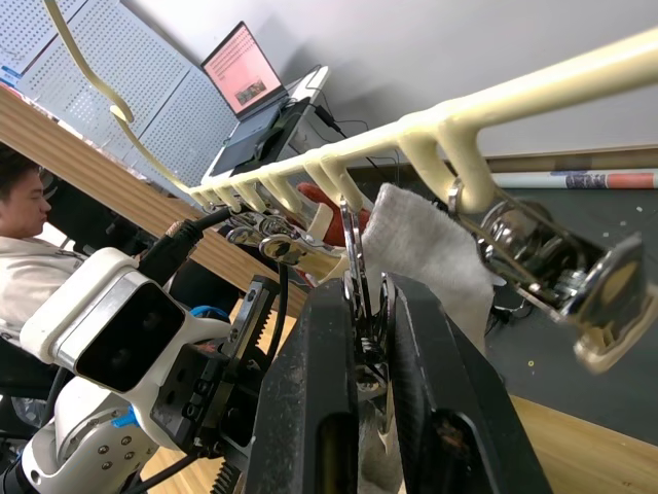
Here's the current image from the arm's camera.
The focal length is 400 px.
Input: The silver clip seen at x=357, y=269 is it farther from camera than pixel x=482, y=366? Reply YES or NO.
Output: YES
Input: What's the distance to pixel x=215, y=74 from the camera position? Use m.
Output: 1.373 meters
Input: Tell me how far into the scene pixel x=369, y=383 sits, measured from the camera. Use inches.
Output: 3.7 inches
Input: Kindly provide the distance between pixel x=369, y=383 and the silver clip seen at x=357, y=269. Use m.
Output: 0.027 meters
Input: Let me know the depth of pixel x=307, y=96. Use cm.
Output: 110.3 centimeters
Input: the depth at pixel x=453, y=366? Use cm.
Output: 6.5 centimeters
